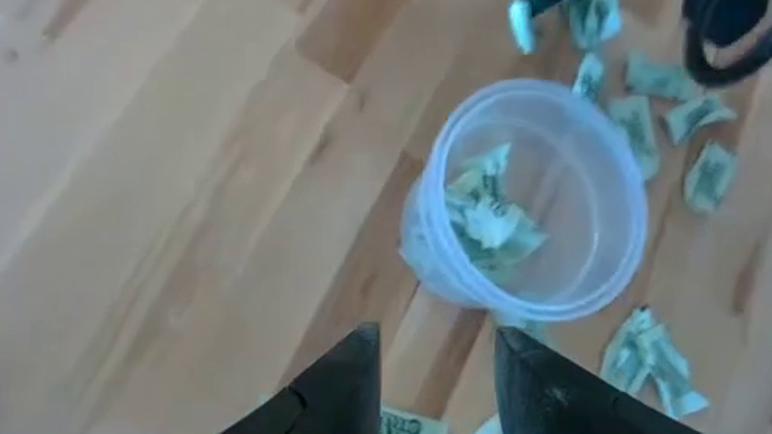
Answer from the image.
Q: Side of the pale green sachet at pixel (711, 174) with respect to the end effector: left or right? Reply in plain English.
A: In this image, the pale green sachet at pixel (711, 174) sits on the gripper's right.
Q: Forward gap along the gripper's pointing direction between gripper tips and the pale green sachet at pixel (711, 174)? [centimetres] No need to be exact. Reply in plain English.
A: For the fingertips to be even with the pale green sachet at pixel (711, 174), the arm must advance 26 centimetres.
